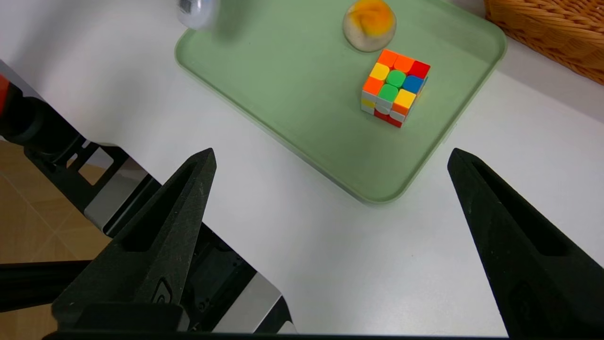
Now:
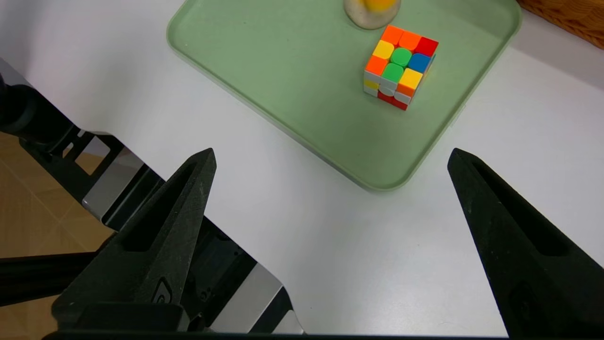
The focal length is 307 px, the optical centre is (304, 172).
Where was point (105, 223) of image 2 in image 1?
[106, 232]
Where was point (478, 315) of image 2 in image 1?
[469, 324]
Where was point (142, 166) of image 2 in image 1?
[145, 177]
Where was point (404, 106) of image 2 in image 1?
[398, 124]
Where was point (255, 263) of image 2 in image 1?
[255, 273]
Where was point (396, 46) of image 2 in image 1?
[391, 68]
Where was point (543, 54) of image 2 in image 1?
[527, 78]
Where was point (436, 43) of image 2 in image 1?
[428, 67]
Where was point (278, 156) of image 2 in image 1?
[279, 169]
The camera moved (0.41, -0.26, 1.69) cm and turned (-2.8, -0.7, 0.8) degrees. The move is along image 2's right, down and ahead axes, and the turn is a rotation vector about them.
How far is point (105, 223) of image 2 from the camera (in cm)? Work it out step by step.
Same point in image 1: (106, 232)
Lens distortion: small
Without the rotation = (106, 232) rotated by (2.8, 0.7, -0.8) degrees = (114, 219)
Shift in x = 114 − 105 = 9 px, too small to triangulate
Depth ≈ 52.1 cm
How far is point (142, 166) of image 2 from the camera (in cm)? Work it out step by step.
Same point in image 1: (145, 177)
Lens distortion: small
Without the rotation = (145, 177) rotated by (2.8, 0.7, -0.8) degrees = (150, 164)
Shift in x = 150 − 142 = 8 px, too small to triangulate
Depth ≈ 51.2 cm
